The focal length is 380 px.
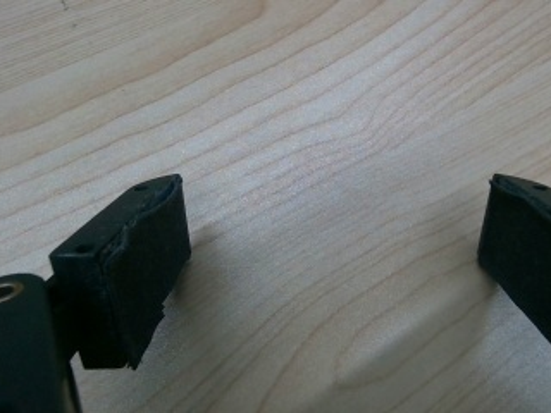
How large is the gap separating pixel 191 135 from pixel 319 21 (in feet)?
0.212

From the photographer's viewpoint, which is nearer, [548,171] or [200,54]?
[548,171]

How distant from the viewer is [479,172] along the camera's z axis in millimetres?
106

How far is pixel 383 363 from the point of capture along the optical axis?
8.7 cm

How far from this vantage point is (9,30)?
141 millimetres

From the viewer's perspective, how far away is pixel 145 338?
0.075m

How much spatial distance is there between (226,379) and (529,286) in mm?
70

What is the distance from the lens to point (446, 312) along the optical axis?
91 millimetres

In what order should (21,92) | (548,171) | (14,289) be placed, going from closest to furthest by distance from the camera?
(14,289)
(548,171)
(21,92)

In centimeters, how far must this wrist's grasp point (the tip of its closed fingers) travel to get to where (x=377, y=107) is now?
3.7

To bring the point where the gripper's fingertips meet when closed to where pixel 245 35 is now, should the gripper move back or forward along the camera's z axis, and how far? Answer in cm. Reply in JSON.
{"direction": "forward", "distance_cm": 2.5}

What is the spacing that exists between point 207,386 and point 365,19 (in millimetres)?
130

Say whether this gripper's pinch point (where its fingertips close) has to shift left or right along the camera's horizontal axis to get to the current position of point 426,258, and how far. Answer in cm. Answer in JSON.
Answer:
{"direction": "right", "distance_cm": 2.0}

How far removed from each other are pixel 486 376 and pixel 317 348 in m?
0.041

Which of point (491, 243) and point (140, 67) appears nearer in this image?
point (491, 243)

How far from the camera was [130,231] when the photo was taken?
7.1cm

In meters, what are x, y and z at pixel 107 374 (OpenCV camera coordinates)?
(-0.039, 0.040, 0.092)

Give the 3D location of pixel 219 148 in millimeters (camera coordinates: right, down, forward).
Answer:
(-17, -18, 116)

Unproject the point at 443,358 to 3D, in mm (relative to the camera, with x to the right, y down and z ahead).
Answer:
(41, 37, 87)

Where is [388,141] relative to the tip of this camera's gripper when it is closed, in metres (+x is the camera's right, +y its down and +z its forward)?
(0.015, -0.022, 0.003)

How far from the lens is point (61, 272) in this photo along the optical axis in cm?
6.4

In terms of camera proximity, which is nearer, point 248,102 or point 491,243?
point 491,243

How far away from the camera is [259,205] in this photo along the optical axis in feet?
0.351

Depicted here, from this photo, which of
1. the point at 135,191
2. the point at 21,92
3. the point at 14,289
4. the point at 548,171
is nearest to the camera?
the point at 14,289

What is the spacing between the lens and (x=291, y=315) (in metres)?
0.094

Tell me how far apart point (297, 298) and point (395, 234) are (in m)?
0.032

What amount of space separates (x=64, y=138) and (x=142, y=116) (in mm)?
24
